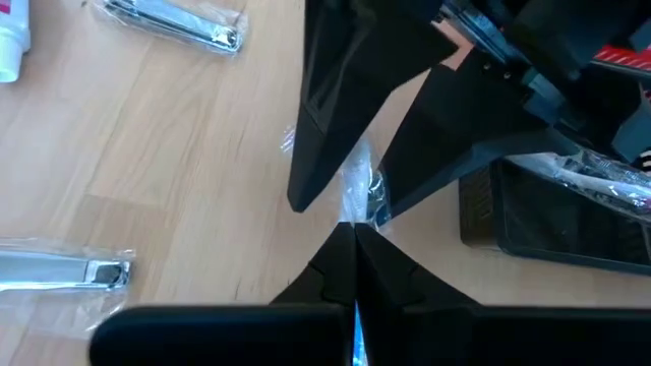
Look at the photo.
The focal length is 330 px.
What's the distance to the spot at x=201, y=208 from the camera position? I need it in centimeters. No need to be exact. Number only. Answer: 17
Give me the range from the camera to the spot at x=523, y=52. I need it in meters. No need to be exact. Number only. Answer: 0.10
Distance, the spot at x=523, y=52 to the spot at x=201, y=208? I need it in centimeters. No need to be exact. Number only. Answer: 15
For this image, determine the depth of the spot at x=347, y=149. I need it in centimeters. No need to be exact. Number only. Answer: 10
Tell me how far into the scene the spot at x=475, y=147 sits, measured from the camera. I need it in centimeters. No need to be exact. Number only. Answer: 11
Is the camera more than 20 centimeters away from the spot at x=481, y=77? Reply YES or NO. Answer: NO
